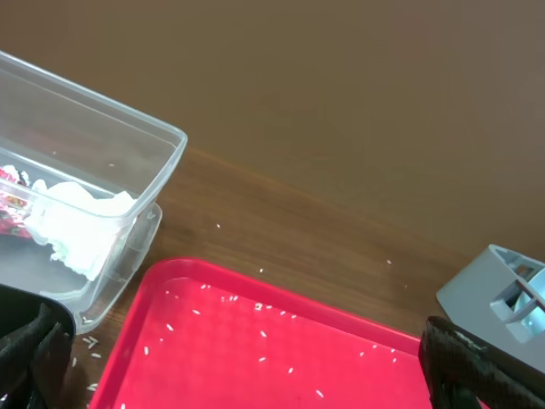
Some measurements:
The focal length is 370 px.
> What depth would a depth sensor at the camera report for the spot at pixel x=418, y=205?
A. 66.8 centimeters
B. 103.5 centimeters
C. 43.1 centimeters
A
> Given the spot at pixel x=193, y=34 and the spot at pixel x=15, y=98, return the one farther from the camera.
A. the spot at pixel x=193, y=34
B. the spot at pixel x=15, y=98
A
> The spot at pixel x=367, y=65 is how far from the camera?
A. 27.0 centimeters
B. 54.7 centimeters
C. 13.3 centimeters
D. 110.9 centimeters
B
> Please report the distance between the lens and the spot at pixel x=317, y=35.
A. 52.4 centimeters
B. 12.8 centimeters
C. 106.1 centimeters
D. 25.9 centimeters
A
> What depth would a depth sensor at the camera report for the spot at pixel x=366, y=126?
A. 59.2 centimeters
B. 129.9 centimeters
A
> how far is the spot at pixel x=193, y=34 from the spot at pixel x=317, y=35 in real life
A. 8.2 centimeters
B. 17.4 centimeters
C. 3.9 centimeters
B
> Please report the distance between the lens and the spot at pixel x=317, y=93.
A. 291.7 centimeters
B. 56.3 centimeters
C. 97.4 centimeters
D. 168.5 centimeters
B
